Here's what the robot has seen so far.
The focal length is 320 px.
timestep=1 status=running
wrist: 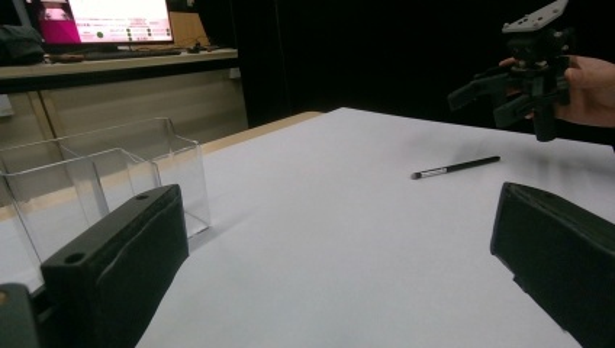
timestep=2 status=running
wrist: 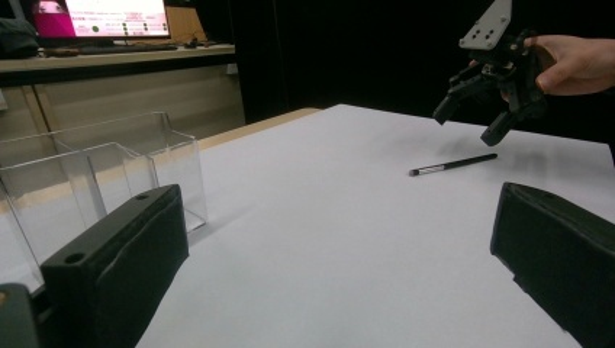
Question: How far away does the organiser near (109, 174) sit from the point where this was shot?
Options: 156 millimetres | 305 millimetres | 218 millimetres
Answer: 218 millimetres

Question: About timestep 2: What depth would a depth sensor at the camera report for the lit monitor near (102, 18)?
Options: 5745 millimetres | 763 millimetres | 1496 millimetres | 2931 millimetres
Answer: 1496 millimetres

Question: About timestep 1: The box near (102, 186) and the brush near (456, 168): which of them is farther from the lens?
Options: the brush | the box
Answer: the brush

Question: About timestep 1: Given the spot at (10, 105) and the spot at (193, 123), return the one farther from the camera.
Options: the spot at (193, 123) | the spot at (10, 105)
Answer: the spot at (193, 123)

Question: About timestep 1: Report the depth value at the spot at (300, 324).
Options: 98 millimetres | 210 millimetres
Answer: 210 millimetres

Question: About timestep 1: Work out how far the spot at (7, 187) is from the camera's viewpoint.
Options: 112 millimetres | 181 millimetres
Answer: 181 millimetres

